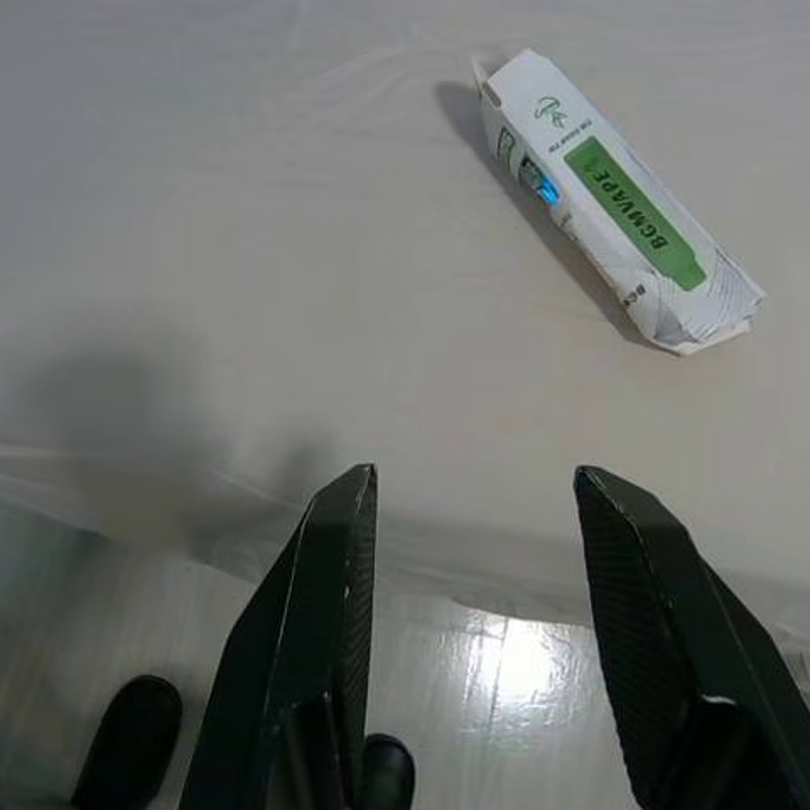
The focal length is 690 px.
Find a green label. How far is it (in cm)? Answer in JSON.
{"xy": [611, 186], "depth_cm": 27.4}
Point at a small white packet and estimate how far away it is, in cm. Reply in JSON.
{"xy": [685, 294], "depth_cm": 26.3}
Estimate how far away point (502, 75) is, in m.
0.282
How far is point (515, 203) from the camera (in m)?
0.305
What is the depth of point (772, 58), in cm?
32.4
